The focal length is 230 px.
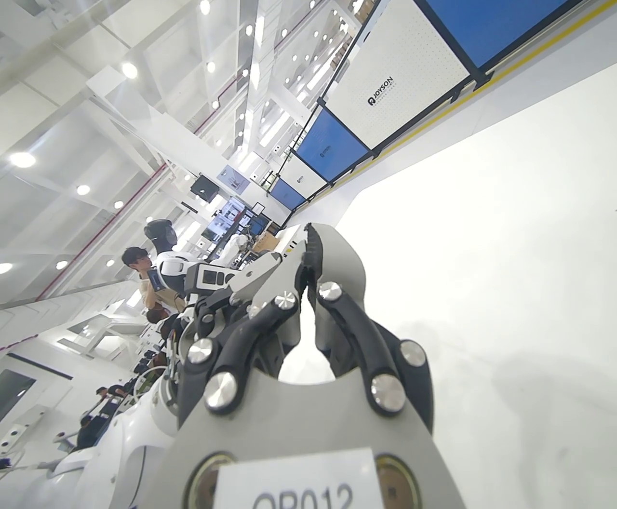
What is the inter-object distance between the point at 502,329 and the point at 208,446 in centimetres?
22.7

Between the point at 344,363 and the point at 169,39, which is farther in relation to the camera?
the point at 169,39

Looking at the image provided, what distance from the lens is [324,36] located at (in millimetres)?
5303

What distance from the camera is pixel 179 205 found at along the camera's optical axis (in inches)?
214.17

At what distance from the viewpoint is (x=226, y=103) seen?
5218mm

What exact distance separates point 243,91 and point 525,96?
569.3 cm

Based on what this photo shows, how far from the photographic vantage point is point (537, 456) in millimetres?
127

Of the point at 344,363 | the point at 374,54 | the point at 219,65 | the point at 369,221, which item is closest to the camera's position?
the point at 344,363

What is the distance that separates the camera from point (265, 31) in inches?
169.40

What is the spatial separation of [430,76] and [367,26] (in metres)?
0.726

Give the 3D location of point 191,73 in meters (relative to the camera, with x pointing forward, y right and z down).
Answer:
(4.073, -2.298, -3.269)

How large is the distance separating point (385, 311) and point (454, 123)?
2102 mm

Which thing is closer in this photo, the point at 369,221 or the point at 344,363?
the point at 344,363

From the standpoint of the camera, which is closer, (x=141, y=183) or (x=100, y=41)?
(x=100, y=41)

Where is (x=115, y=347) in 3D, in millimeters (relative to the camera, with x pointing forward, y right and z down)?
(5097, -4721, 2473)

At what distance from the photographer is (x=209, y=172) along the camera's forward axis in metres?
3.942

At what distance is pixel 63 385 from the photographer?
4.272 m

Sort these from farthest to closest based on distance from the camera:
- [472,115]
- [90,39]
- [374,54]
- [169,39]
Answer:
[169,39] > [90,39] > [374,54] > [472,115]

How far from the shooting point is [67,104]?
9.106 feet

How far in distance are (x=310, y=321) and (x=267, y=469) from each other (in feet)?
1.388

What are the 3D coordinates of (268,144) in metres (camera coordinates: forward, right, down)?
(5.848, -1.155, -2.697)

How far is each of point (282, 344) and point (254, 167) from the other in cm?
639.2

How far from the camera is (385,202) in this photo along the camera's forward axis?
0.509 m
